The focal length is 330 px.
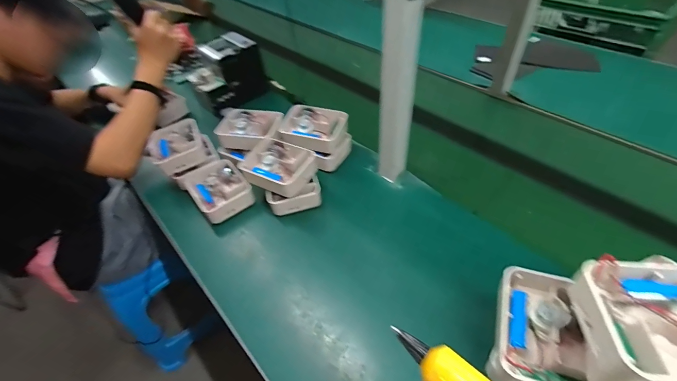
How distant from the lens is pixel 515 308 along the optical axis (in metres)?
0.384

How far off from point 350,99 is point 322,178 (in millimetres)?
420

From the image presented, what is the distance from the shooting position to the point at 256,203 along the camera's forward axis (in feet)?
2.211

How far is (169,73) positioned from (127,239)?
552 mm

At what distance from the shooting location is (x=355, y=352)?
1.551ft

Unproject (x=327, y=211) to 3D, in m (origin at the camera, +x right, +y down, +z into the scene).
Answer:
(-0.022, 0.042, 0.658)

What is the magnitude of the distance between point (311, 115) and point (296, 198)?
0.222 metres

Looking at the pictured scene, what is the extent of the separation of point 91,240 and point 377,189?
2.245ft

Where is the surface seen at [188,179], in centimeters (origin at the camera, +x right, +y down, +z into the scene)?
(-31.7, -2.3, 69.4)

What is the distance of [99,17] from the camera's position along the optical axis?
719mm

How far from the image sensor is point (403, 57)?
0.502 meters

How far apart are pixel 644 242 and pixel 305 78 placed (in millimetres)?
857

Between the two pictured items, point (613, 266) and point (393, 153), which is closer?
point (613, 266)

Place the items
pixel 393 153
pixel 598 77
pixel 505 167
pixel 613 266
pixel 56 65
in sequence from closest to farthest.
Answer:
1. pixel 613 266
2. pixel 393 153
3. pixel 505 167
4. pixel 598 77
5. pixel 56 65

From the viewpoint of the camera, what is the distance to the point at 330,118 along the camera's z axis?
693mm

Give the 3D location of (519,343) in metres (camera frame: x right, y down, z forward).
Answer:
(0.197, 0.167, 0.358)

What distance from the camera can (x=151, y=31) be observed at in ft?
2.259

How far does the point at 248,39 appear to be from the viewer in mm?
906

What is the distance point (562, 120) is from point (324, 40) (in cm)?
70.7

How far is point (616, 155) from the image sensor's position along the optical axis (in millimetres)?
703

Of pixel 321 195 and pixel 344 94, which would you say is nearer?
pixel 321 195

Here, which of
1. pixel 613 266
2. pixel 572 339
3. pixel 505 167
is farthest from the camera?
pixel 505 167

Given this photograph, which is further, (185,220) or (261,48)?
(261,48)
